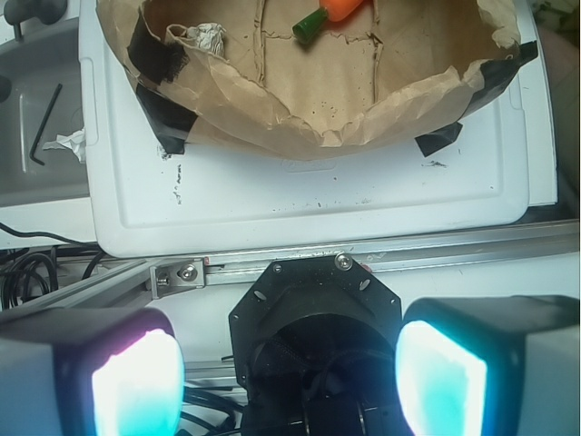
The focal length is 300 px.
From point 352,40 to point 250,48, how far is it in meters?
0.100

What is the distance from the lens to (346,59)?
0.931ft

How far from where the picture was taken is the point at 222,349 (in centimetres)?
30.6

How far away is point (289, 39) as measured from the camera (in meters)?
0.287

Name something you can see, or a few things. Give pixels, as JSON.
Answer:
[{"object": "crumpled off-white paper ball", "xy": [211, 36]}]

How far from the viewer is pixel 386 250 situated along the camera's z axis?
293 millimetres

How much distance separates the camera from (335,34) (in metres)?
0.285

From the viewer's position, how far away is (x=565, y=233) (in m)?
0.280

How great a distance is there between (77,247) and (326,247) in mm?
277

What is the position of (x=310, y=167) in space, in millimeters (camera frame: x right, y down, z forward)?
(33, -54, 294)

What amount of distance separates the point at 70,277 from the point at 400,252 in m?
0.361

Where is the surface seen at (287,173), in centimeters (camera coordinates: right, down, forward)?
(1.1, -4.9, 29.5)

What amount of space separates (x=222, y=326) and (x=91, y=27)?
0.349 m

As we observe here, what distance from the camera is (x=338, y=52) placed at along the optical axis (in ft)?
0.934

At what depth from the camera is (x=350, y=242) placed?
11.59 inches
